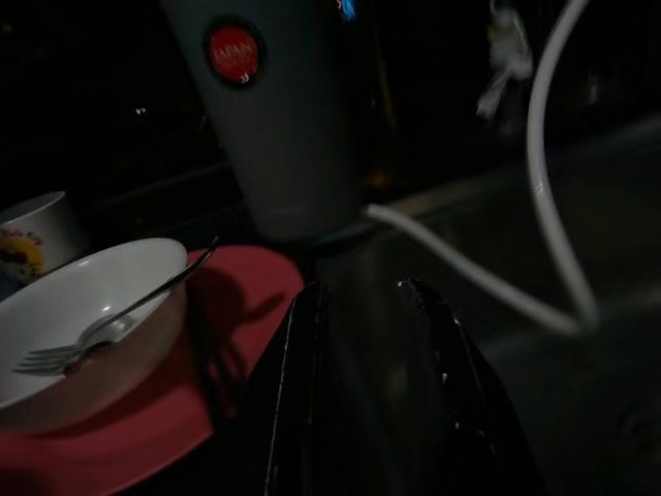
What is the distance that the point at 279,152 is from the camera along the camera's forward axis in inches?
13.08

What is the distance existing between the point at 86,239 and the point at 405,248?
0.315 meters

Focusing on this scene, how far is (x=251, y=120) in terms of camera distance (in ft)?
1.046

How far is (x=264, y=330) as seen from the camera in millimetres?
251

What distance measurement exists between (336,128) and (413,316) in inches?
11.09

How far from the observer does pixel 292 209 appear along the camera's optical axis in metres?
0.358

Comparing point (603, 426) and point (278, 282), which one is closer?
point (278, 282)

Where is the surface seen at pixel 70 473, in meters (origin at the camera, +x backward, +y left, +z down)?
(-0.191, 0.120, 0.104)

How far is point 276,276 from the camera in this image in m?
0.289

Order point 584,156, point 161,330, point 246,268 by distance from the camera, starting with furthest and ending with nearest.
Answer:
point 584,156 → point 246,268 → point 161,330

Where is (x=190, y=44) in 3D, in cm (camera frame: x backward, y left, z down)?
(-30.4, 10.5, -14.6)

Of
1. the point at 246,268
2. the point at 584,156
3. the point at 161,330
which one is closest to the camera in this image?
the point at 161,330

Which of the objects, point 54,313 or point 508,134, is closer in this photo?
point 54,313

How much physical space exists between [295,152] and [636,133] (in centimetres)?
34.1

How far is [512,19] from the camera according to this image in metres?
0.389

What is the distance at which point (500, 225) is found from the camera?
0.410m

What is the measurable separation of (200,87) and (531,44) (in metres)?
0.303

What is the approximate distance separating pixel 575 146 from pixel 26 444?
0.485 meters

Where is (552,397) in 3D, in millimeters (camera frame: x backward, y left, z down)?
(-408, -211, 147)

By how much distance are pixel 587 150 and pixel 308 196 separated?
0.281 m

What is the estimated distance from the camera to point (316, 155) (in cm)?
34.2

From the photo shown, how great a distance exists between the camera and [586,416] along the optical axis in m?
0.388
